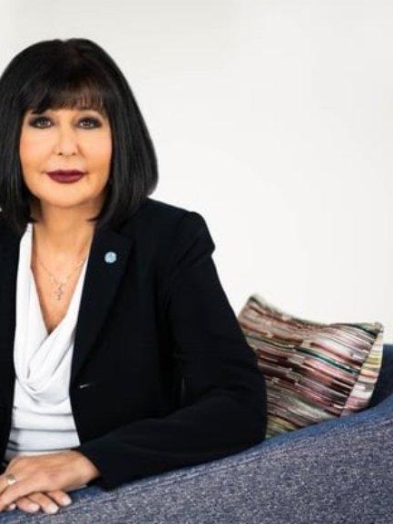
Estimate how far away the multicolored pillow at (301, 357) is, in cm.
241.8
